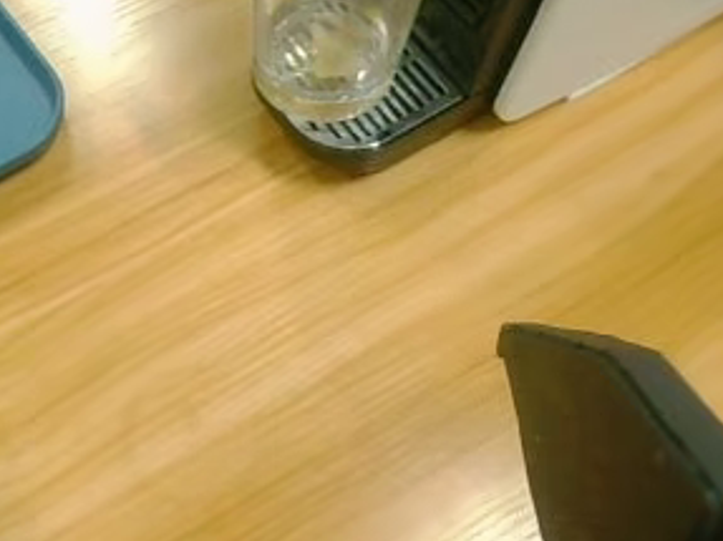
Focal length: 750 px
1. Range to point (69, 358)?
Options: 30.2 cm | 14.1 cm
30.2 cm
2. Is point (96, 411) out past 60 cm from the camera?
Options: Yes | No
No
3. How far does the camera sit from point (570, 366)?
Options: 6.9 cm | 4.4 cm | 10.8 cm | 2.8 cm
10.8 cm
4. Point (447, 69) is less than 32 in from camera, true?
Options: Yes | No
Yes
